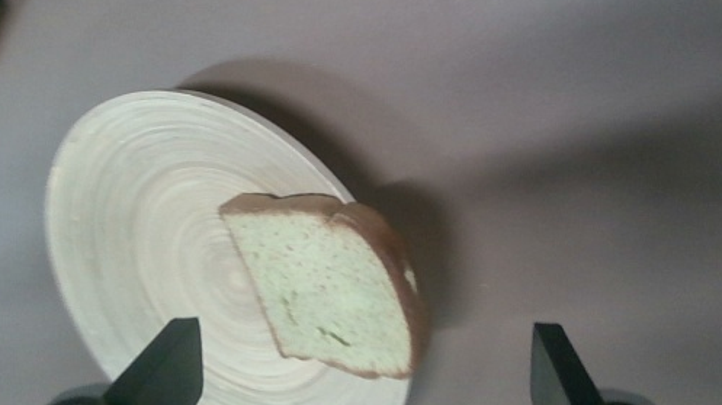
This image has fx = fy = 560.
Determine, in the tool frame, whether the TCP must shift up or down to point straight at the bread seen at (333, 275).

Down

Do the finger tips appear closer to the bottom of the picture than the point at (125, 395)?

No

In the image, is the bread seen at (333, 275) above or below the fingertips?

Above

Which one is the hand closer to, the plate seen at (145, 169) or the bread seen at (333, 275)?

The bread

